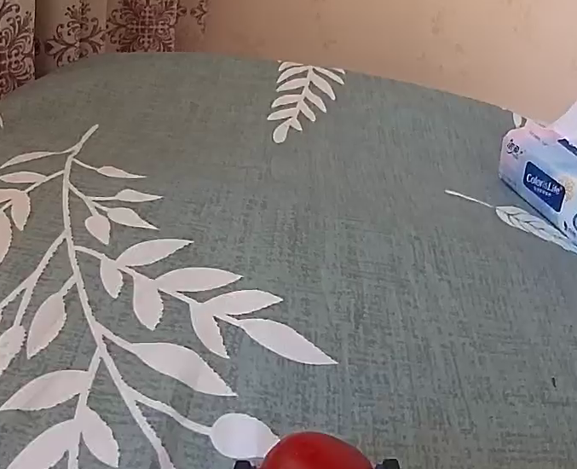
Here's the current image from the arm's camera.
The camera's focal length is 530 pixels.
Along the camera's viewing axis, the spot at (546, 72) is 40.7 inches out.
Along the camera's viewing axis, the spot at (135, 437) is 6.2 inches out.
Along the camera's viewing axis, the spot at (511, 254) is 11.6 inches out.
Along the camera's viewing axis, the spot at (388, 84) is 19.7 inches out.
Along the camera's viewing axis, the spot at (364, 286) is 9.8 inches out.
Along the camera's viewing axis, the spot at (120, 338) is 7.8 inches out.
